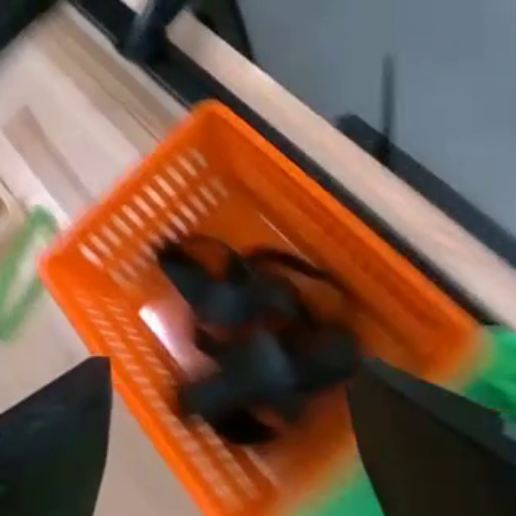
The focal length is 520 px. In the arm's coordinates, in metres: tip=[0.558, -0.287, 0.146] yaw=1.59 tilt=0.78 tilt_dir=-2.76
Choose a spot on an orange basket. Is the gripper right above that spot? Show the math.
Orange basket: at (273, 368)
Spot straight below the gripper: (314, 432)
Offset right in the picture ≈ -0.013 m
Offset up in the picture ≈ 0.024 m
Picture right, in the arm's axes = (cos(yaw), sin(yaw)) = (cos(1.59), sin(1.59)) = (-0.019, 1.000)
Picture up, in the arm's axes = (-sin(yaw), cos(yaw)) = (-1.000, -0.019)
Move = offset right × picture right + offset up × picture up = -0.013 × (-0.019, 1.000) + 0.024 × (-1.000, -0.019) = (-0.024, -0.013) m
New position = tip + move = (0.558, -0.287) + (-0.024, -0.013) = (0.534, -0.300) m
Length of the move = √((-0.024)² + (-0.013)²) = 0.027 m
Lined up (within 0.02 m)? 0.027 ≥ 0.02, so no
